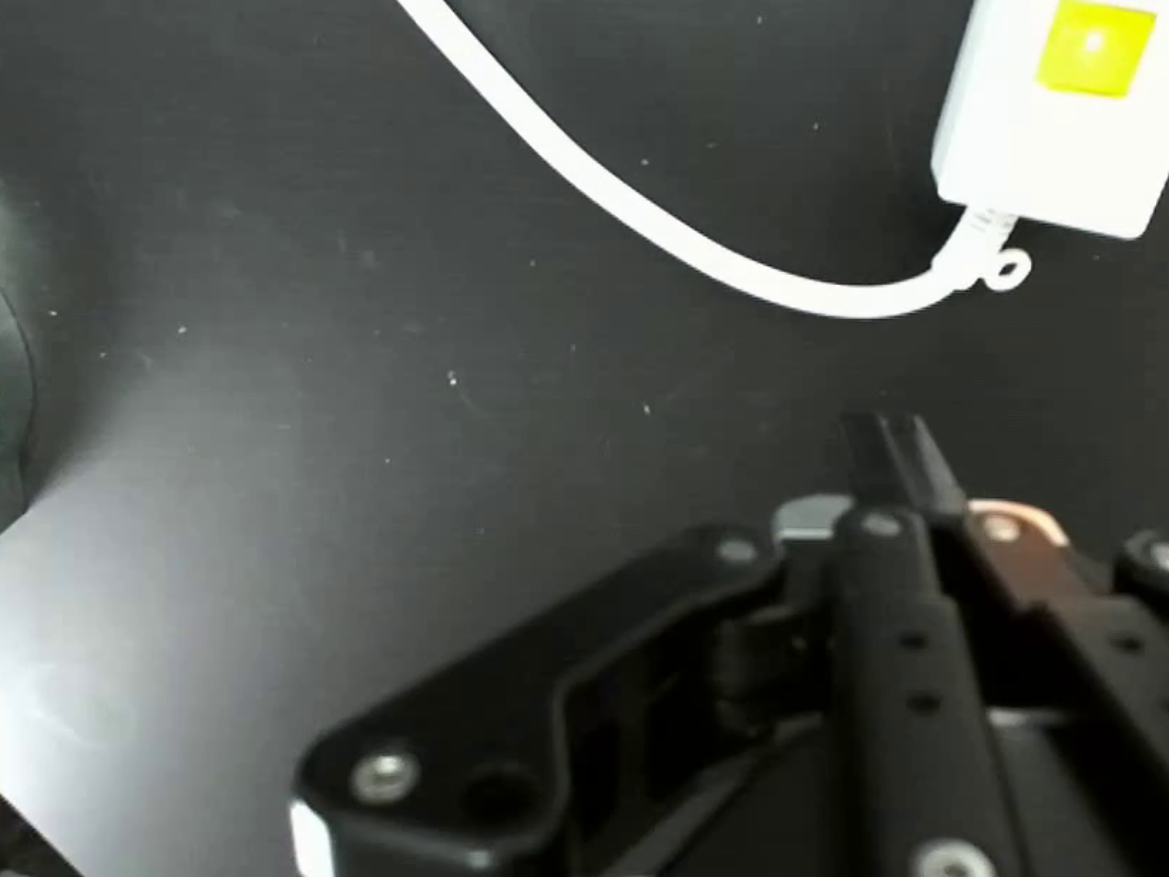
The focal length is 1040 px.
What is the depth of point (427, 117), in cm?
30.0
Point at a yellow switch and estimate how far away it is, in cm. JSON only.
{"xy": [1097, 41], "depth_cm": 22.6}
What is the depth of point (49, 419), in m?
0.385
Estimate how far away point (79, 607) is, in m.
0.436
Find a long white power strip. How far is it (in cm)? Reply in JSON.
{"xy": [983, 106], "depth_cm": 23.8}
